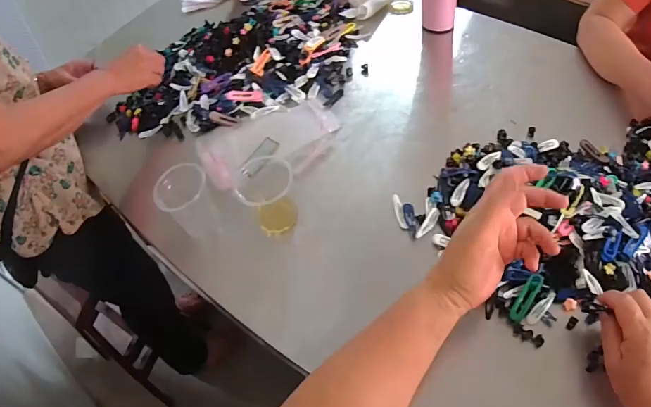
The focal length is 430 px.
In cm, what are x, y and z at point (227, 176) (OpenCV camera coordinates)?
(-13.7, -3.5, 59.2)

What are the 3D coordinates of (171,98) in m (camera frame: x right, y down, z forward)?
(-0.283, -0.178, 0.727)

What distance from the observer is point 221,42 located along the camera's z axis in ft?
2.460

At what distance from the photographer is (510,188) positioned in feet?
1.058

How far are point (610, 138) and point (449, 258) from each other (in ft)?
1.236

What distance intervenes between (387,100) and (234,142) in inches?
9.46

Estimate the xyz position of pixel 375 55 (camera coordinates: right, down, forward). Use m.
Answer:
(0.081, -0.254, 0.715)

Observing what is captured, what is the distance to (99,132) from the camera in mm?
738

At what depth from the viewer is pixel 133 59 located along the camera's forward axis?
633 millimetres

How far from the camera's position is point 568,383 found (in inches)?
14.79

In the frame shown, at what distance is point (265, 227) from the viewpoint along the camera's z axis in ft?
1.772

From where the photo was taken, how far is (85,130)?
75.5 cm

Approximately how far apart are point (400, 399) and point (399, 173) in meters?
0.291

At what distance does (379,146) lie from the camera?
58.9 centimetres

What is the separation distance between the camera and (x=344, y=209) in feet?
1.746
